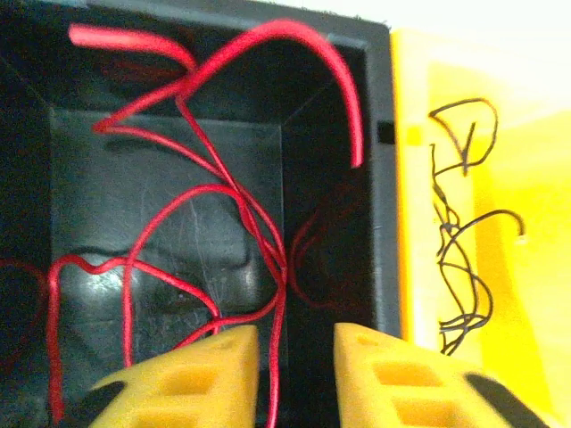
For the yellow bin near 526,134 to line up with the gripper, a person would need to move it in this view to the left.
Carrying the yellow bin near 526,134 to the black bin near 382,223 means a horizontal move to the left in the frame.
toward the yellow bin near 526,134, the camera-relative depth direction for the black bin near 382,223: farther
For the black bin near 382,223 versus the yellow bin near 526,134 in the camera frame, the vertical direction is down.
